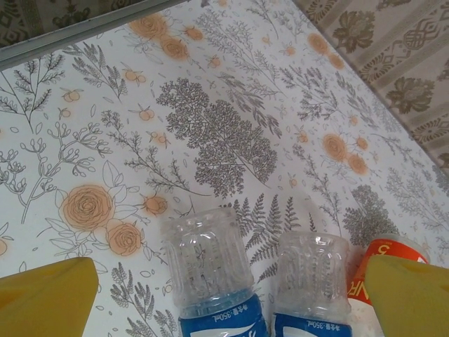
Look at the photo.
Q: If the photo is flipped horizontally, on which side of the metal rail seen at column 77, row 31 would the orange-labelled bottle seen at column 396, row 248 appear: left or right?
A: Left
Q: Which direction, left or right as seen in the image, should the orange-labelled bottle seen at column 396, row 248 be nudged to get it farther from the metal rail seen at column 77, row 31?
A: Right
